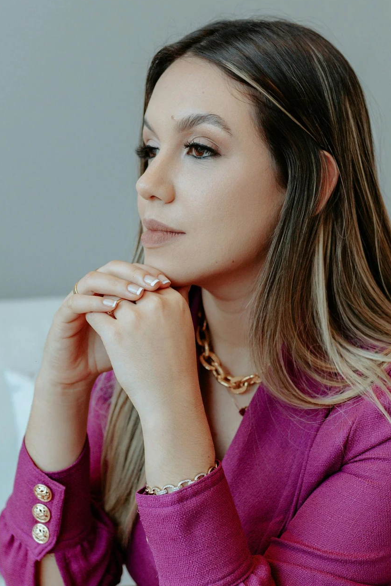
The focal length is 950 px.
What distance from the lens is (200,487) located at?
994mm

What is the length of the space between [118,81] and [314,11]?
0.46 m

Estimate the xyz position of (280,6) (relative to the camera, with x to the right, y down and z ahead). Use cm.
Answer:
(19, -62, 211)

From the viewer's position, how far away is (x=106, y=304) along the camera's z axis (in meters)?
1.12

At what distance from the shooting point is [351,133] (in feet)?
4.04

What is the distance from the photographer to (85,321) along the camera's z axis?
120 centimetres

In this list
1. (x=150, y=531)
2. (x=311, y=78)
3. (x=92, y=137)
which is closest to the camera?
(x=150, y=531)

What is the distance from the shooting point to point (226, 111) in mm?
1165

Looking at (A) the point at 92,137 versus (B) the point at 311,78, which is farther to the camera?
(A) the point at 92,137

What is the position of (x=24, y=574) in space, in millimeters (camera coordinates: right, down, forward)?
(-210, 346, 1164)

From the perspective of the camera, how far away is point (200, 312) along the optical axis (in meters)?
1.39

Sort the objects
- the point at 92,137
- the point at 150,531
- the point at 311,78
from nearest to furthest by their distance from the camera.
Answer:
1. the point at 150,531
2. the point at 311,78
3. the point at 92,137

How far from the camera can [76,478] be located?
3.98ft

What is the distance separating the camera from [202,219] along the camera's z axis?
1166mm

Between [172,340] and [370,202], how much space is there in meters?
0.36

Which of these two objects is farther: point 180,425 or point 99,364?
point 99,364

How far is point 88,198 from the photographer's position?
2.12m

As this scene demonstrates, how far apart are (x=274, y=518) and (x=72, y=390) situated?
1.01 ft

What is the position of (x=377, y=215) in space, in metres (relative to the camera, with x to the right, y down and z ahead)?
(0.24, -0.10, 1.28)

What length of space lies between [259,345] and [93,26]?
1076 mm

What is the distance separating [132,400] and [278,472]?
25 cm

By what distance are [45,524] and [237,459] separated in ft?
0.85
